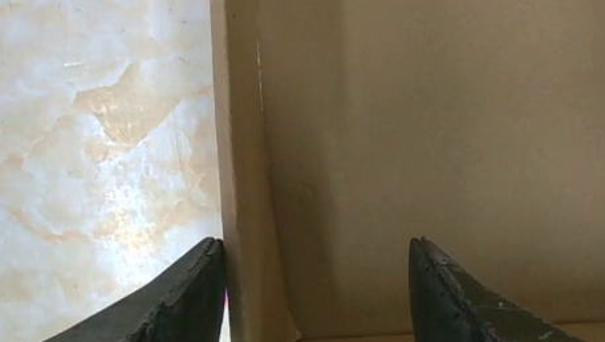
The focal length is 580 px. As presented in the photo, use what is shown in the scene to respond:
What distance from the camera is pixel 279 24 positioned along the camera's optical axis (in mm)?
212

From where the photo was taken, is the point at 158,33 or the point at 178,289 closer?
the point at 178,289

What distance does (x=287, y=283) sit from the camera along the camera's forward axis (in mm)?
219

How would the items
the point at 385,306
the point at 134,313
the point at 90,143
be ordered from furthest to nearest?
the point at 90,143 > the point at 385,306 > the point at 134,313

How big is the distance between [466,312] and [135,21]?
0.183m

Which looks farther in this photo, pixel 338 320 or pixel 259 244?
pixel 338 320

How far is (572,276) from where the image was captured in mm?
212

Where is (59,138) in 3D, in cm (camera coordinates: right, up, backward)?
(-10.0, 1.3, -23.8)

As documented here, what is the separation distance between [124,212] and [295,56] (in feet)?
0.324

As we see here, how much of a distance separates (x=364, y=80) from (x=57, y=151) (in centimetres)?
13.0

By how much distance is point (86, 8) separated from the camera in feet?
0.746

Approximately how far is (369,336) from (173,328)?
0.138 meters

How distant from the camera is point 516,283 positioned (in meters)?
0.213

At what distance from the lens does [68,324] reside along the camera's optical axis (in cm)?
25.4

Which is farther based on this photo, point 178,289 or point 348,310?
point 348,310

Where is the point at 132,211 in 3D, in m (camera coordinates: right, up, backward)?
(-0.072, -0.017, -0.242)

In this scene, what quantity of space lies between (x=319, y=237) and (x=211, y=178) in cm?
5.3

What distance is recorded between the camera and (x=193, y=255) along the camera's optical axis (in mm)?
128

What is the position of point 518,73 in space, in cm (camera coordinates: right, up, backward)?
(7.9, 3.6, -20.8)

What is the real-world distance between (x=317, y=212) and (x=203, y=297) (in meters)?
0.102

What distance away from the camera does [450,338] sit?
9.8 cm

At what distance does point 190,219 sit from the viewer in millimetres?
241

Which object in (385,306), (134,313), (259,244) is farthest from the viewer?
(385,306)
